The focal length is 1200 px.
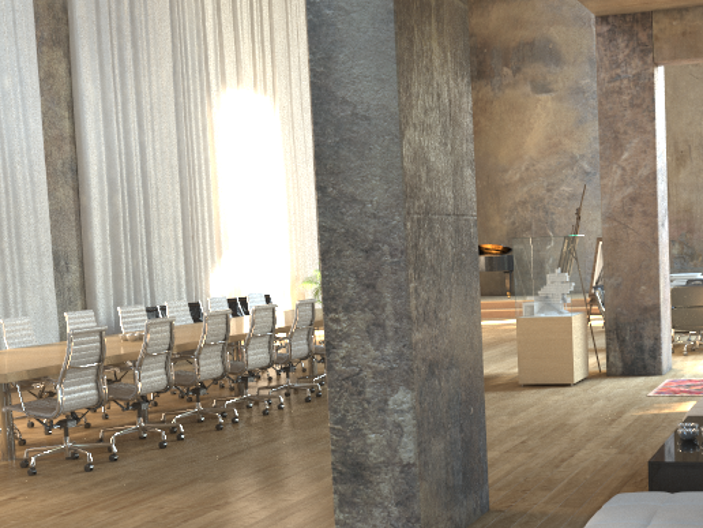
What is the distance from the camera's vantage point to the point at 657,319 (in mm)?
12644

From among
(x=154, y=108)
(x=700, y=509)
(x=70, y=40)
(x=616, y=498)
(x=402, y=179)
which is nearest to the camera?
(x=700, y=509)

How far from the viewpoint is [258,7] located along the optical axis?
22.8 metres

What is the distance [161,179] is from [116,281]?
82.8 inches

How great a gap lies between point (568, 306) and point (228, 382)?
32.6 metres

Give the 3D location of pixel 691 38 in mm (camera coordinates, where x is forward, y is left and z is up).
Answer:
(12443, -3545, 2342)

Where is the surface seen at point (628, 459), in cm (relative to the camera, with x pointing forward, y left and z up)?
(786, -186, -131)

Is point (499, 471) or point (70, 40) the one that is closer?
point (499, 471)

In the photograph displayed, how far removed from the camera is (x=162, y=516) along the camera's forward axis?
22.9 ft

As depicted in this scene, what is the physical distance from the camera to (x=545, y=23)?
26646 mm

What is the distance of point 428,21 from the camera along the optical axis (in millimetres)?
5955

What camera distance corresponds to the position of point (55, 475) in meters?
8.59

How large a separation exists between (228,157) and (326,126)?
1603cm

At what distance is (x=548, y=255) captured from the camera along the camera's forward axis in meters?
41.4

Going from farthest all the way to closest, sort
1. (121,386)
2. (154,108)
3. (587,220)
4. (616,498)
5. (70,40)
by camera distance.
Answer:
1. (587,220)
2. (154,108)
3. (70,40)
4. (121,386)
5. (616,498)

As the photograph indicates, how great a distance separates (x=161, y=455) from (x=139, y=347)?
1290 mm

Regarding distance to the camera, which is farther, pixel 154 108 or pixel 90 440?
pixel 154 108

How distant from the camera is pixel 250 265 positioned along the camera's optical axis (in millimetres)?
22097

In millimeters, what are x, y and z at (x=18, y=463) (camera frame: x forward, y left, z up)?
(9235, 2506, -1514)

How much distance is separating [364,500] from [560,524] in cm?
115

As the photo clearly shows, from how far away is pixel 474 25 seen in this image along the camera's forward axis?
27.8 metres

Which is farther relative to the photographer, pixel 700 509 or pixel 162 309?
pixel 162 309

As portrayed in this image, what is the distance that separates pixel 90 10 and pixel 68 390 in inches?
412
